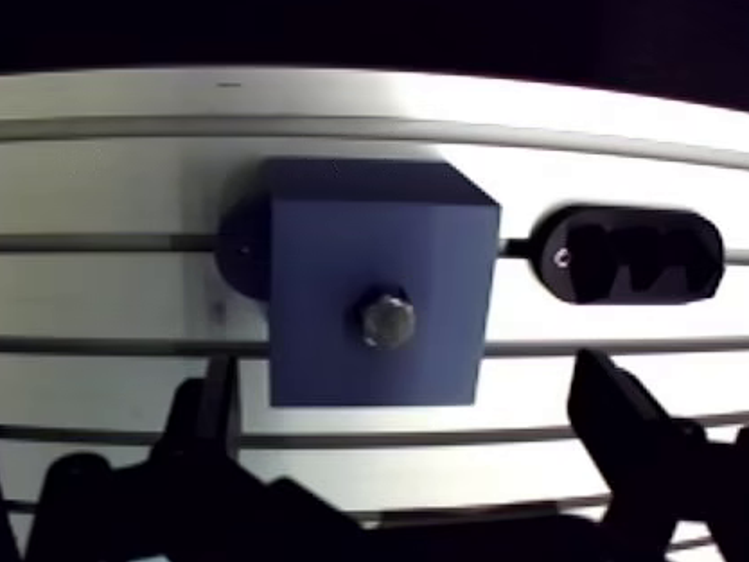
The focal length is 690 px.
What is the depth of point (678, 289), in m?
0.263
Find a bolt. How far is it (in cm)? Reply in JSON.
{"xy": [387, 320], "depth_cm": 22.0}
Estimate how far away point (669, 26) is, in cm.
25.6
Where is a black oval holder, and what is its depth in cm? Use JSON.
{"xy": [624, 257], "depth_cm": 26.2}
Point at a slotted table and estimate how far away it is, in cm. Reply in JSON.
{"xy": [105, 200], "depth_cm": 28.1}
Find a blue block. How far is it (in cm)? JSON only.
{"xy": [378, 284], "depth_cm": 22.3}
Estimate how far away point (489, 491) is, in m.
0.347
